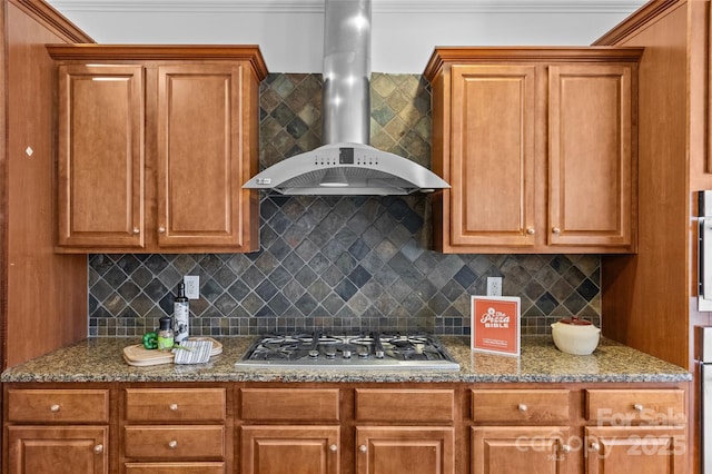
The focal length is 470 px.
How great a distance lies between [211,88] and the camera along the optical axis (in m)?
2.23

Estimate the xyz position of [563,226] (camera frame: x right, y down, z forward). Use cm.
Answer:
(100, -5, 225)

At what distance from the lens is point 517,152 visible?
2.25 metres

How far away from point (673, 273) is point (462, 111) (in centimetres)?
116

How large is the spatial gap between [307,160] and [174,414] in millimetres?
1197

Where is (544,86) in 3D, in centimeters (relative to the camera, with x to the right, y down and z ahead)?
(90, -72, 225)

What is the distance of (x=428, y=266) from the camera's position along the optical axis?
2633 millimetres

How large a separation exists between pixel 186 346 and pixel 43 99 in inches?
51.7

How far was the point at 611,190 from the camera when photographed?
2244mm

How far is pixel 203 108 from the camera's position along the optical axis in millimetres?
2229

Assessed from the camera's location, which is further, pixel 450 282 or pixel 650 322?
pixel 450 282

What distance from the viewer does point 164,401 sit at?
6.30 feet

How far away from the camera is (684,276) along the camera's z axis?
1917mm

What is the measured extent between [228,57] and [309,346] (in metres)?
1.45

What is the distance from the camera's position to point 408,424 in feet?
6.35

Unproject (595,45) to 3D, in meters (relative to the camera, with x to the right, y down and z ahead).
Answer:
(1.32, -1.05, 2.57)

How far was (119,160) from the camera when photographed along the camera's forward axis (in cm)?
223

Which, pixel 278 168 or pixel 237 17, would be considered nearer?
pixel 278 168

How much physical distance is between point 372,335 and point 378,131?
112 cm

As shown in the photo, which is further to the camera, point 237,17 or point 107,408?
point 237,17

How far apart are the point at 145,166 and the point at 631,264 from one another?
242 cm
